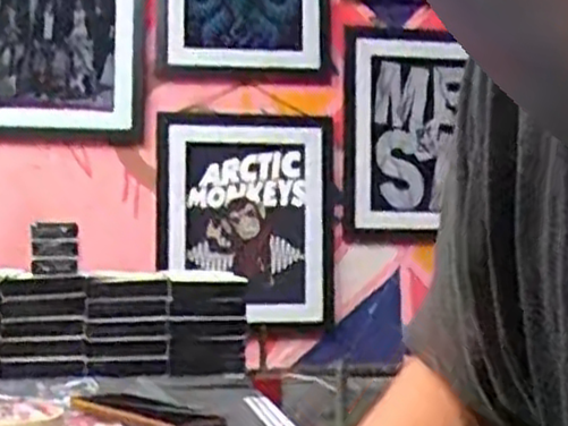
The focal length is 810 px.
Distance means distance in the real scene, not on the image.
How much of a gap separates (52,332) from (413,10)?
4.426 ft

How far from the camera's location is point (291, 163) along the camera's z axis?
2.033 m

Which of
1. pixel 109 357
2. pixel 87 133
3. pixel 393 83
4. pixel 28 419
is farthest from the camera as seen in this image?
pixel 393 83

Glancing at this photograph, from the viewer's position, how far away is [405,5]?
2103 millimetres

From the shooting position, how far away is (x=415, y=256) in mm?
2056

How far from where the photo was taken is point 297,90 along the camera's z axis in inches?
78.97

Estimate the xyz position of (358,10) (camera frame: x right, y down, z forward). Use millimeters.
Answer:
(188, -510, 2053)

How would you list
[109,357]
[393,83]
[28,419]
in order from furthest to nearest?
1. [393,83]
2. [109,357]
3. [28,419]

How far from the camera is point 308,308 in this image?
2.024m

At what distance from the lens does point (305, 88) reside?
2.015 metres

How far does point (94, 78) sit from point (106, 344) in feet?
3.008

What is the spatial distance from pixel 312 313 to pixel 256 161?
0.402 meters

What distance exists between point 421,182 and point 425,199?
0.149 feet

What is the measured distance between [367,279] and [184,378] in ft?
3.206

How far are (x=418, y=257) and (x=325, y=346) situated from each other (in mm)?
322

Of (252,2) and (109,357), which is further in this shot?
(252,2)

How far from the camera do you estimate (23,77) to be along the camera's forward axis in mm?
1904

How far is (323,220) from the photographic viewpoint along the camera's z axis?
80.75 inches

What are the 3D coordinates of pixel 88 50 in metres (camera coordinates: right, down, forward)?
(-0.462, -0.385, 1.905)

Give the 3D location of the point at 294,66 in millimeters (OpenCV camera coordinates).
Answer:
(25, -365, 2016)

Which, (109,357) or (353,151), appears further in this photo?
(353,151)

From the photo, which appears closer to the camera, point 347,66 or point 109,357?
point 109,357

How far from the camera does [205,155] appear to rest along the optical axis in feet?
6.422
